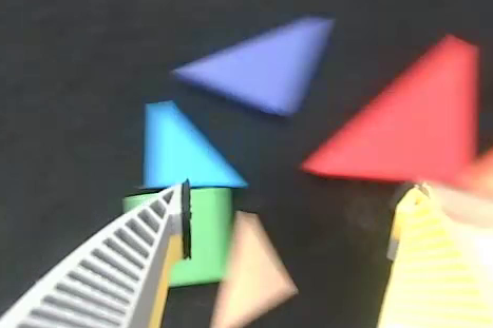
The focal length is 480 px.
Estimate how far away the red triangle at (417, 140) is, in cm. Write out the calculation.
True span ≈ 4.6 cm
Edge pixels: (378, 96), (451, 178)
Apparent span = √((451 - 378)² + (178 - 96)²) = 110 px
Depth = focal length × true span / apparent span = 480 × 4.6 / 110 = 20.1 cm
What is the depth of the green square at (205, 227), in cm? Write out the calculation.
True span ≈ 3.6 cm
Edge pixels: (195, 282), (214, 188)
Apparent span = √((214 - 195)² + (282 - 188)²) = 96 px
Depth = focal length × true span / apparent span = 480 × 3.6 / 96 = 18.0 cm
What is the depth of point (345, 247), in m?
0.199
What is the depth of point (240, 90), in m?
0.201
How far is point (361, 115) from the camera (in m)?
0.212
